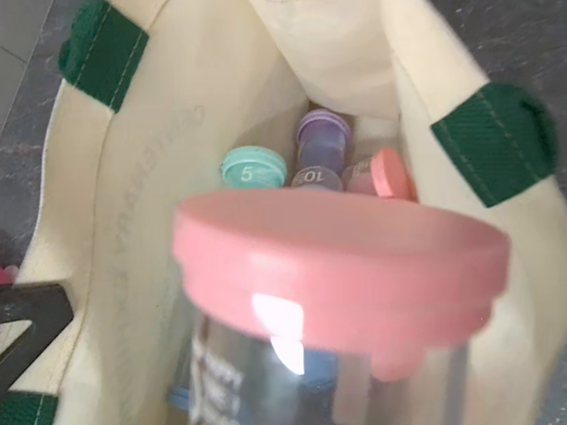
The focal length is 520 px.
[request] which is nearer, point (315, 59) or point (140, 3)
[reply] point (140, 3)
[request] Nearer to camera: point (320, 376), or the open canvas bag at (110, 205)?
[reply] point (320, 376)
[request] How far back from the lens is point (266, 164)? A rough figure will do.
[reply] 338 mm
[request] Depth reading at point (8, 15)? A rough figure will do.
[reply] 640 mm
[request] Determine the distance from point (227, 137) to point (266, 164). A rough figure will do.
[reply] 31 mm
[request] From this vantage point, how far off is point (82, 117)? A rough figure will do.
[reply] 234 mm
